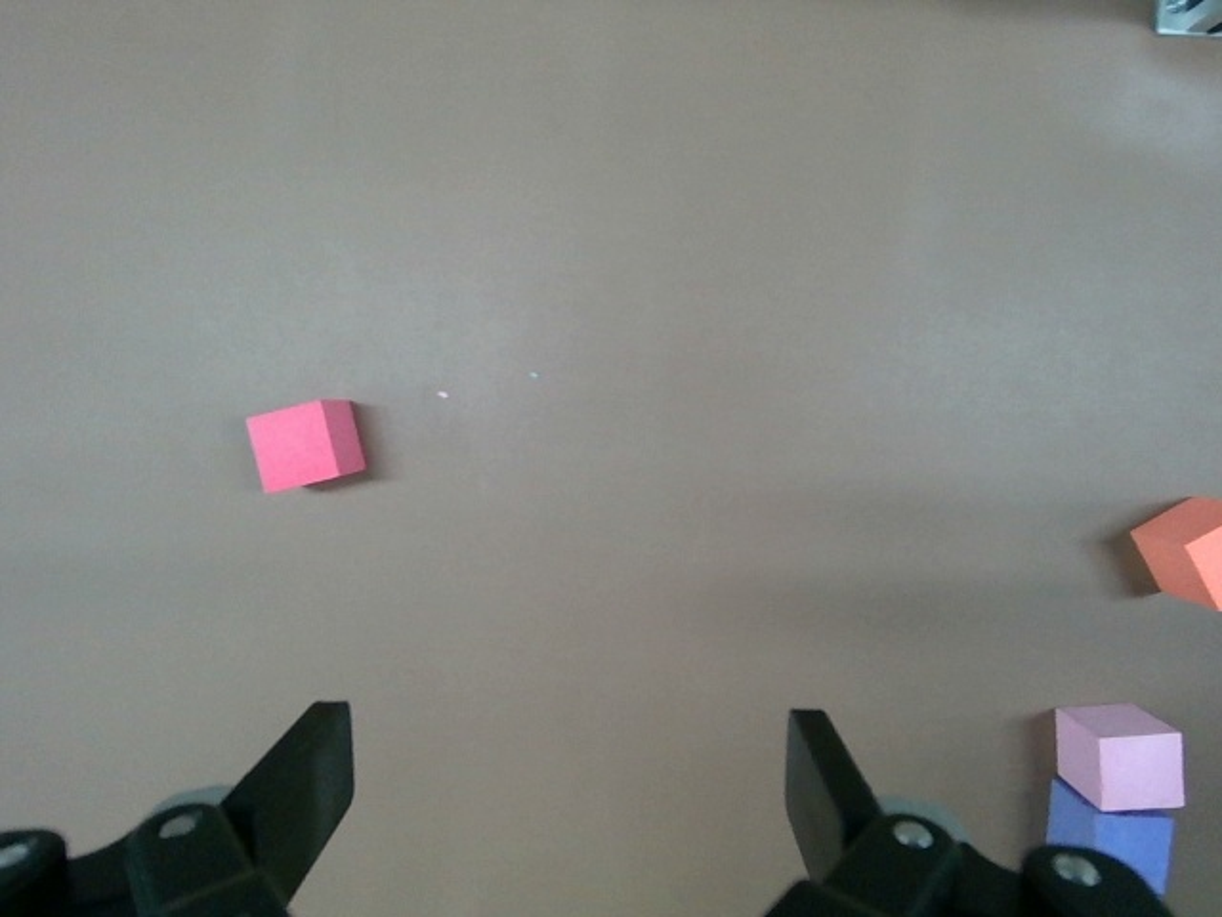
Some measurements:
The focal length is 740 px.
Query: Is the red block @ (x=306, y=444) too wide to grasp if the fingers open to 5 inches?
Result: nope
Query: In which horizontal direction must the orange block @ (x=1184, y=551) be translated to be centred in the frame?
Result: left
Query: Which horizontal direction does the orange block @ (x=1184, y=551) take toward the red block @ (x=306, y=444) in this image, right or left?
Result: left
